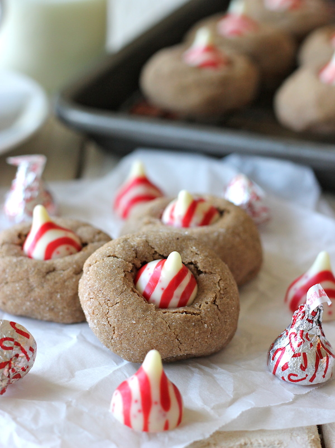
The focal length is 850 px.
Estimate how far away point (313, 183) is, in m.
0.403
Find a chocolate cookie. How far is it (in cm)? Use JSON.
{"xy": [143, 316], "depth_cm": 27.9}
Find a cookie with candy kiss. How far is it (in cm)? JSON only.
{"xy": [199, 78], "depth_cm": 44.0}
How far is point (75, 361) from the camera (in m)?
0.290
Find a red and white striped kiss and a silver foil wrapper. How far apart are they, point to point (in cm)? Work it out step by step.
Red and white striped kiss: at (148, 399), depth ~ 25.9 cm
Silver foil wrapper: at (28, 188), depth ~ 37.2 cm
Gap across the image ~ 8.8 cm
Depth gap = 37.2 - 25.9 = 11.3 cm
Distance = sqrt(gap across the image**2 + depth gap**2) = sqrt(8.8**2 + 11.3**2) = 14.3 cm
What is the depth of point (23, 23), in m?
0.480
